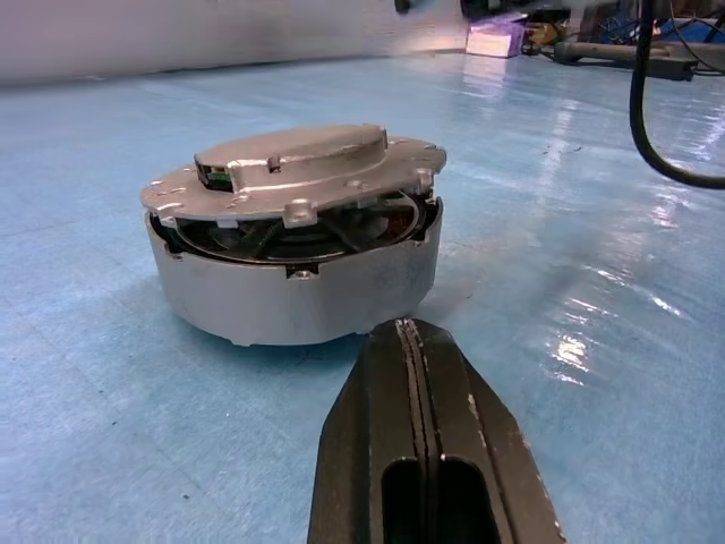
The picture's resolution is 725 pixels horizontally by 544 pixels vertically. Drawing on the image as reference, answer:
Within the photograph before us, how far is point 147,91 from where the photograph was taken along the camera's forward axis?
404 mm

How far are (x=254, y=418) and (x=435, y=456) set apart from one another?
59 mm

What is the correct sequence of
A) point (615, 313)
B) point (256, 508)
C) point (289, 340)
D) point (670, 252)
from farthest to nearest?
point (670, 252), point (615, 313), point (289, 340), point (256, 508)

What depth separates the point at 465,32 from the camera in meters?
0.91

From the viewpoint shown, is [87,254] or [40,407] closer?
[40,407]

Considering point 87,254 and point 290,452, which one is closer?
point 290,452

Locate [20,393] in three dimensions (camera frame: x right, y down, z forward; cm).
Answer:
(-8.4, 2.9, 10.8)

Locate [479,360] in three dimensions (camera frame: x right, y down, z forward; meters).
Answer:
(0.033, 0.024, 0.127)

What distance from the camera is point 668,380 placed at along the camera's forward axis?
12.7 cm

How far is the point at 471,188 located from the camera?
0.24 metres

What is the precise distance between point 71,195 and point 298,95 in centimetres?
27.8

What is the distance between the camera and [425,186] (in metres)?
0.11

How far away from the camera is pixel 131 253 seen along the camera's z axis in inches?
6.49

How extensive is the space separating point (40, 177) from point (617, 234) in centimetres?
28.0

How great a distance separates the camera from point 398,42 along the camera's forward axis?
80.7 centimetres

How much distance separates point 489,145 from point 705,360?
212 mm

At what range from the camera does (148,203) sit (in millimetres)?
111
